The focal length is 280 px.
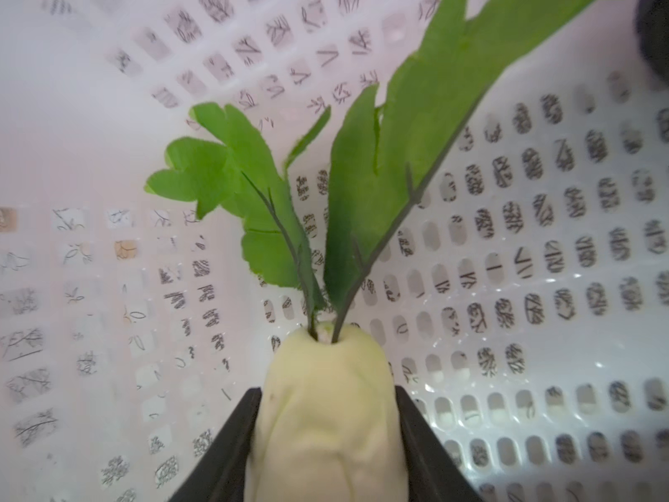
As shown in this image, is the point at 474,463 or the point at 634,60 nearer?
the point at 634,60

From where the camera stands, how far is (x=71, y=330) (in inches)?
3.23

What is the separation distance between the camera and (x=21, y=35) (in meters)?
0.06

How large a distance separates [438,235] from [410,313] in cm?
3.2

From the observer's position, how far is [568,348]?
10.4 centimetres

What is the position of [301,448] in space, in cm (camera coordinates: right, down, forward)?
(-0.8, 4.6, 7.1)

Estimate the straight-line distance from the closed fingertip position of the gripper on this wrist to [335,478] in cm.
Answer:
2.8

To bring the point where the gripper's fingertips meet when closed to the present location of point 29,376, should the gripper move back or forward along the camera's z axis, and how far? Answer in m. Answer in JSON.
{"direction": "back", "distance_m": 0.022}

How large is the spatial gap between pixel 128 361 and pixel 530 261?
145mm

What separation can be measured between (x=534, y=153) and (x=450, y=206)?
3.3cm

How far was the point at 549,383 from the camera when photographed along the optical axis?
106 mm

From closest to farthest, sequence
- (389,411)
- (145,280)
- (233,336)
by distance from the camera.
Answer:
(389,411), (145,280), (233,336)

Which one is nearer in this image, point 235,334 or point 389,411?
point 389,411

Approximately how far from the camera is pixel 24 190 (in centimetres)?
7.6

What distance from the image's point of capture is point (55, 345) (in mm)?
78

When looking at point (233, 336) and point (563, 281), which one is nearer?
point (563, 281)

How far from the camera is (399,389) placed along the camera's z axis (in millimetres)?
91

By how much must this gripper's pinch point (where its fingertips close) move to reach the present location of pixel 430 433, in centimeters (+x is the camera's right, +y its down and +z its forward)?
(2.8, -0.5, -2.2)

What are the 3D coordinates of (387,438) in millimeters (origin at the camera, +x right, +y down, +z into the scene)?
(14, 46, 75)

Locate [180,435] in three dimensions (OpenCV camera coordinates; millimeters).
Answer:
(-57, 63, 103)

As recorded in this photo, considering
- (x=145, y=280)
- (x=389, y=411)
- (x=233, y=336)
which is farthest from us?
(x=233, y=336)

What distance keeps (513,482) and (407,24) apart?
0.15 meters

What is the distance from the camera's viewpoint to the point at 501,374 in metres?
0.11

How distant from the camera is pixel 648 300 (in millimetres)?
97

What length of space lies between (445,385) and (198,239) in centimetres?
11.9

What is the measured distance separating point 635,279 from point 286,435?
12.1 centimetres

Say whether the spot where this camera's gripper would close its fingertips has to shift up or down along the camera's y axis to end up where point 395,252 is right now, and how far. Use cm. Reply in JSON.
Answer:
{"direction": "up", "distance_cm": 4.8}
